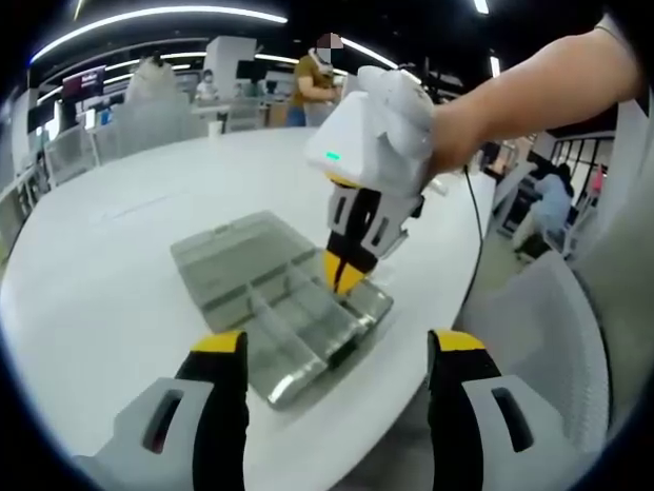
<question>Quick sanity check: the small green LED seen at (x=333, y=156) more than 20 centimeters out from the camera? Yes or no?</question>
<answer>No</answer>
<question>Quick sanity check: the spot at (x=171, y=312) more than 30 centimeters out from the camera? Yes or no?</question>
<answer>No</answer>
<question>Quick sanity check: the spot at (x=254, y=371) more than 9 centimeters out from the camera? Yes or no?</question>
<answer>Yes</answer>
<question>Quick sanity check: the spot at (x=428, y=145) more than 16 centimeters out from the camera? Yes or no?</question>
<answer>No</answer>
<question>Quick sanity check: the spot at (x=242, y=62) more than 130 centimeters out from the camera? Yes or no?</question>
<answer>Yes</answer>
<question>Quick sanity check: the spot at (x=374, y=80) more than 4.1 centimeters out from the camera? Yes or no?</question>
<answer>Yes</answer>
